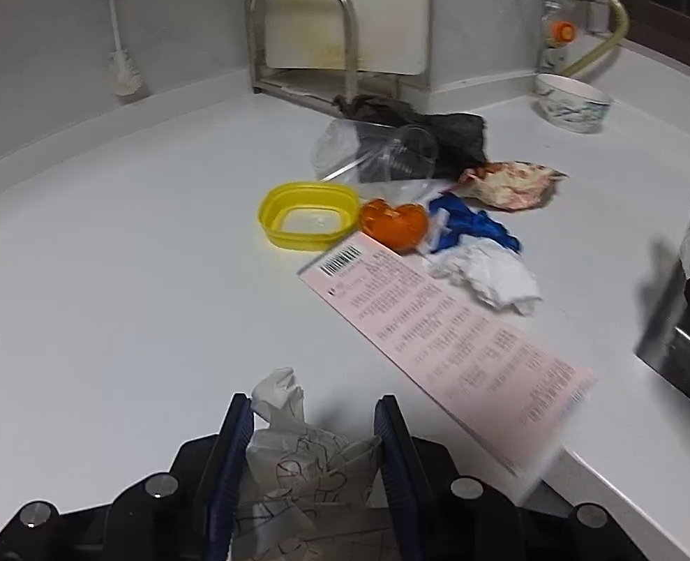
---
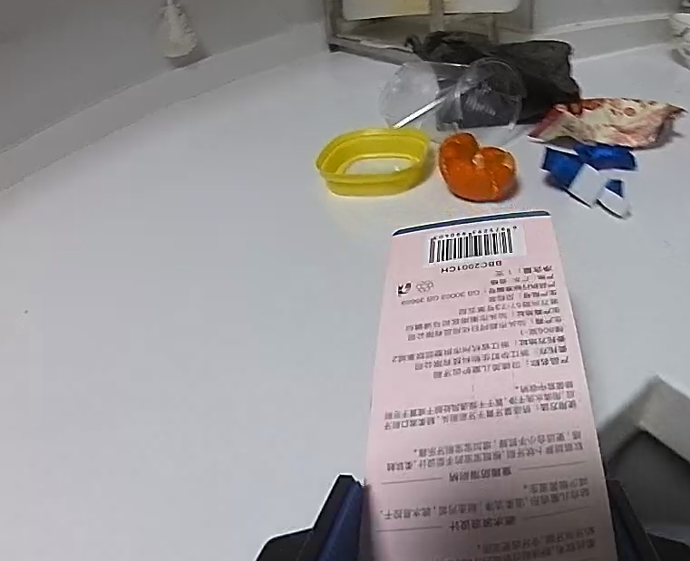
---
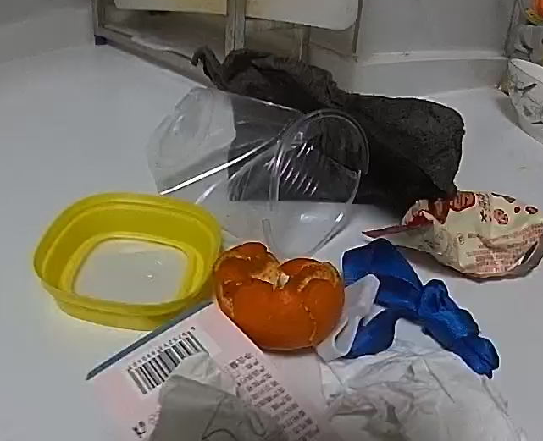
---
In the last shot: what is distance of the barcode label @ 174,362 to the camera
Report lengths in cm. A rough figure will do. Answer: 17
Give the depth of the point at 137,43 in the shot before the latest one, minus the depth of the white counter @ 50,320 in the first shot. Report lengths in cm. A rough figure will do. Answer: 32
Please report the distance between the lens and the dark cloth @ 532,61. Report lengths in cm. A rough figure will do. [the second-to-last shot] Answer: 33
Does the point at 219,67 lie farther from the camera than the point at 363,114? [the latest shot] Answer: Yep.
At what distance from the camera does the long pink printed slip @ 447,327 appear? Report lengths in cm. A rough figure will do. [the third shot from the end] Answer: 23
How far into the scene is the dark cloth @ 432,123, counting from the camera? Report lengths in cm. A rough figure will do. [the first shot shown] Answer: 30
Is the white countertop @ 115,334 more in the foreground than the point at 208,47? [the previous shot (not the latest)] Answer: Yep.
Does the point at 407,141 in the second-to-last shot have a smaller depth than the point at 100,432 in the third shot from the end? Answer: Nope.
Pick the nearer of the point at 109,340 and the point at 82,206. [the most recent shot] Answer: point at 109,340
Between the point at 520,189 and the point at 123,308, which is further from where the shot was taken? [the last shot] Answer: point at 520,189
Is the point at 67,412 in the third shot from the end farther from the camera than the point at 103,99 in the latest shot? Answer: Nope.
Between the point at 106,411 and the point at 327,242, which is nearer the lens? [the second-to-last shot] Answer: point at 106,411
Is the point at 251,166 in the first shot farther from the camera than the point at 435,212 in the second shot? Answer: Yep.
